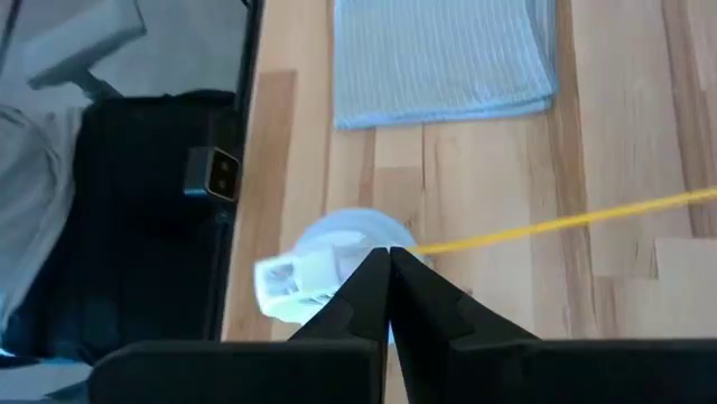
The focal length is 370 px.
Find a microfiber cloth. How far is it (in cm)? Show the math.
Pixel: (449, 60)
Edge pixels: (334, 64), (553, 64)
Size in pixels = 553 − 334 = 219 px
True size ≈ 21.3 cm
Distance from the camera = focal length × true size ÷ size in pixels = 370 × 21.3 ÷ 219 = 36.0 cm
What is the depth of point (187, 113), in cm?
62.6
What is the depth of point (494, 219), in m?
0.320
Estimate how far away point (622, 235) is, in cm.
29.2
